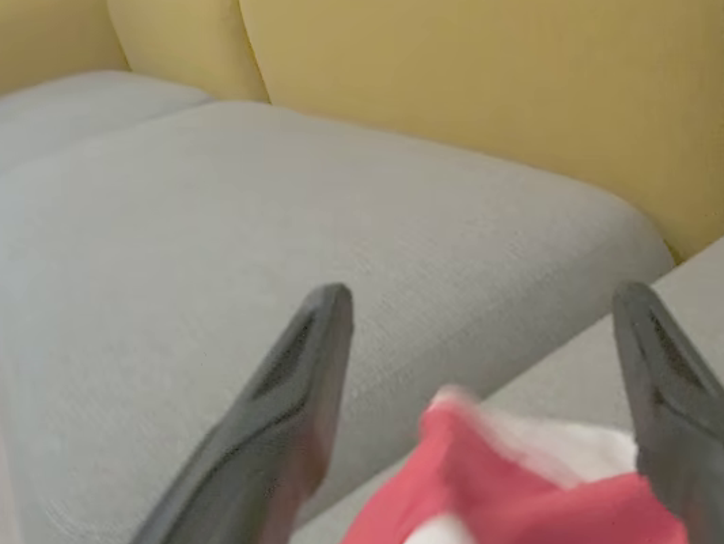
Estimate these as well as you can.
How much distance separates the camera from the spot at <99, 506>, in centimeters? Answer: around 44.5 cm
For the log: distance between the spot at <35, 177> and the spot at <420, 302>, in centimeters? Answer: around 86.0 cm
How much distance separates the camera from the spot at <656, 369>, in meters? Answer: around 0.082 m
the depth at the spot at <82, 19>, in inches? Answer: around 94.5 in
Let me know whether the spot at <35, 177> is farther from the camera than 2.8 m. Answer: no
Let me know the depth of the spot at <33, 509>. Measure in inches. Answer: around 19.0 in
